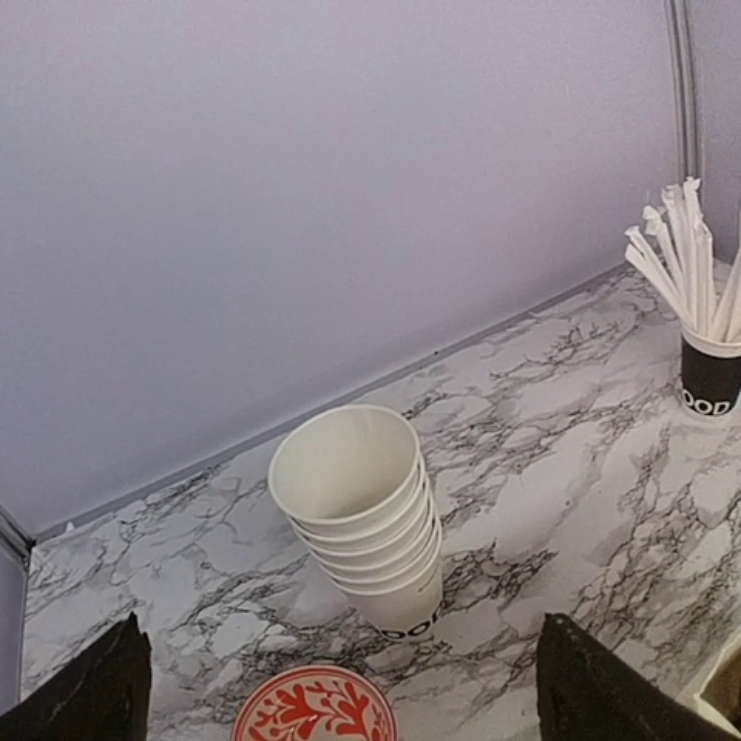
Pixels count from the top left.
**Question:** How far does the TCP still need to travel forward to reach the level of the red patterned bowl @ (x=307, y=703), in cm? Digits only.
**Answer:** 14.4

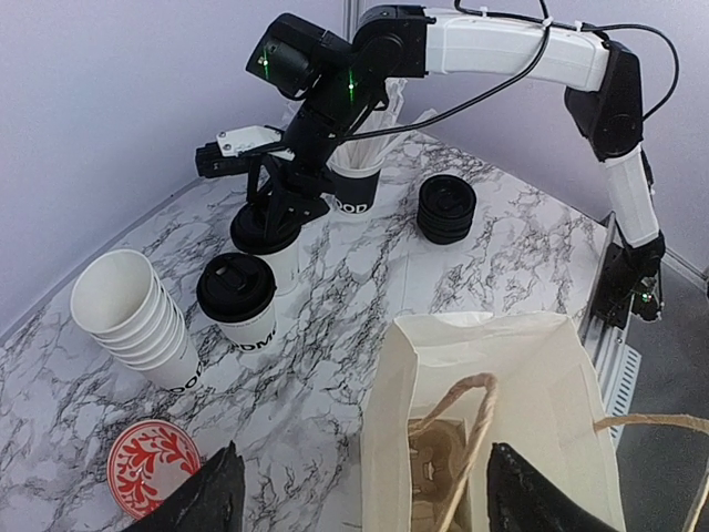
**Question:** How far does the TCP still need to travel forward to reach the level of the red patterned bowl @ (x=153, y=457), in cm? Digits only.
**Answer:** 16.7

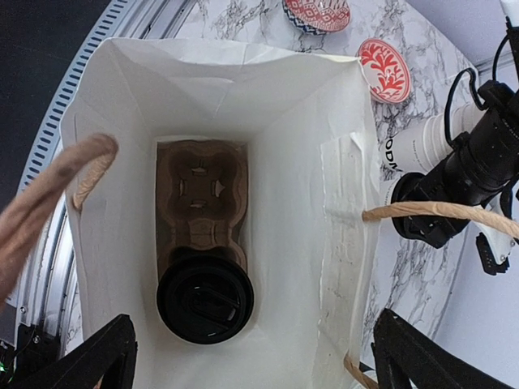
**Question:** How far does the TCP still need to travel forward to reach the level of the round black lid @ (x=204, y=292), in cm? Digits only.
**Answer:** 11.3

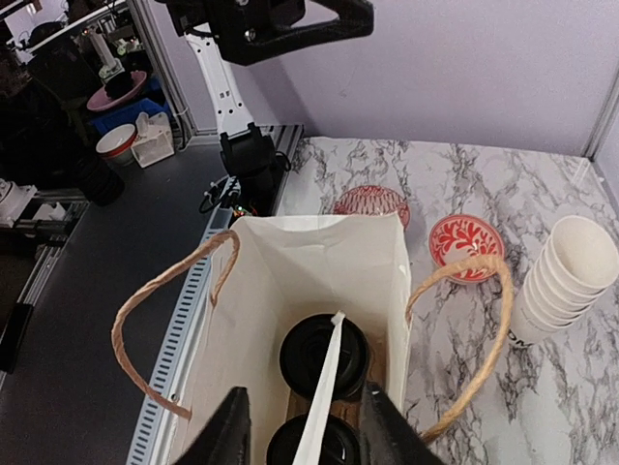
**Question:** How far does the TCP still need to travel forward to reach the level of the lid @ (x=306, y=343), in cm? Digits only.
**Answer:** 17.4

